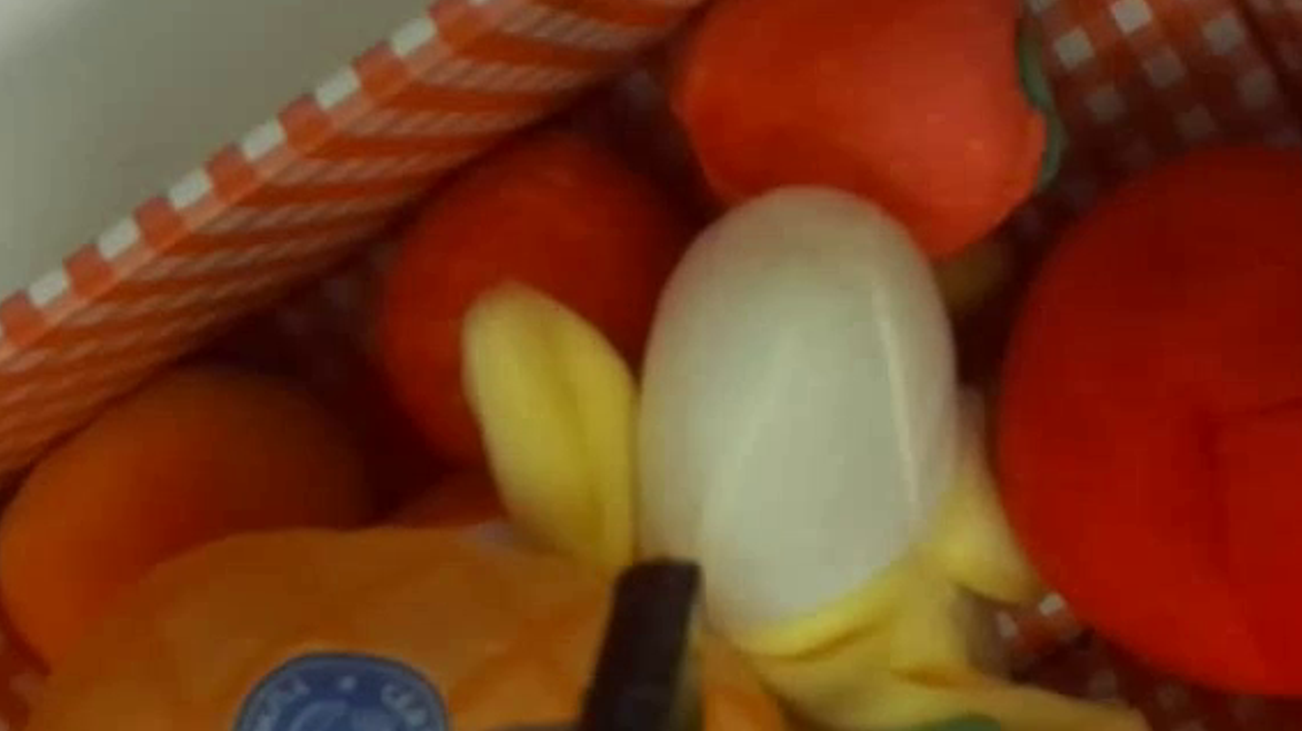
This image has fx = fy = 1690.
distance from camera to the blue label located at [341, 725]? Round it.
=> 19 cm, roughly.
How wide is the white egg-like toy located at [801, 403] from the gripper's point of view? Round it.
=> 4 cm, roughly.
